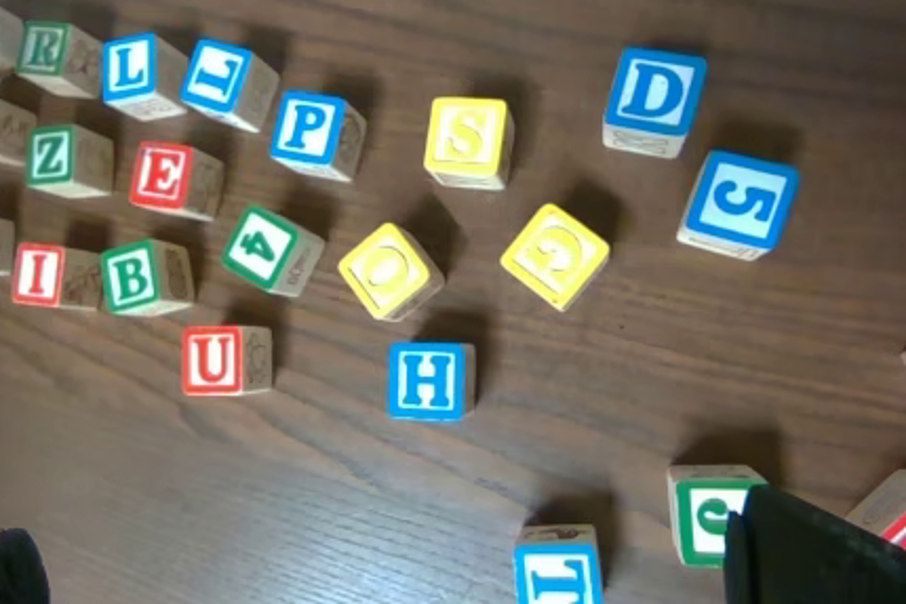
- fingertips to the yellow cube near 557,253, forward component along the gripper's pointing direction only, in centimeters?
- It's 17.3 centimeters.
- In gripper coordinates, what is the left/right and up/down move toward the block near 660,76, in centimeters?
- Move 10.7 centimeters to the right and 4.7 centimeters up.
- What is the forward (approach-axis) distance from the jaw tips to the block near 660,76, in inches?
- Approx. 7.6 inches.
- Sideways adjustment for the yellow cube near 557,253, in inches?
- That's 2.8 inches to the right.
